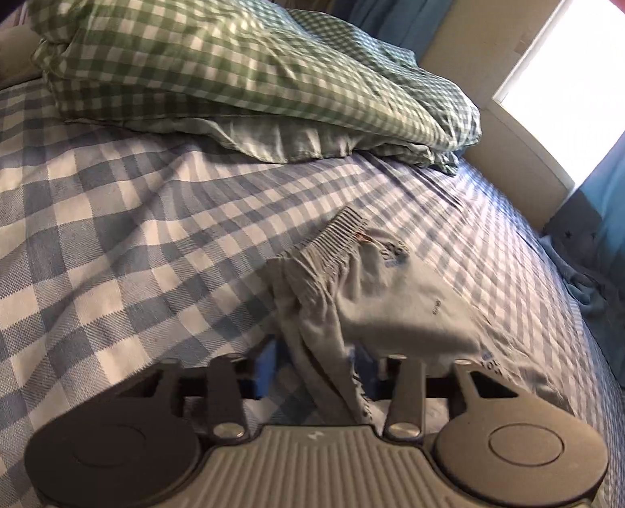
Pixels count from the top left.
Measured from the camera, the ribbed waistband at (338,234) is 23.1 cm away.
Measured from the camera, the pants at (378,298) is 20.1 cm away.
Measured from the camera, point (201,98) is 24.3 cm away.
Measured from the camera, the green-checked pillow at (233,81) is 23.3 cm away.
Measured from the camera, point (317,279) is 16.8 cm away.
Measured from the camera, point (408,28) is 88.0 cm away.
The green-checked pillow at (233,81) lies at a distance from the ribbed waistband at (338,234) of about 17.0 cm.
The distance between the lens and point (482,102) is 94.9 cm.
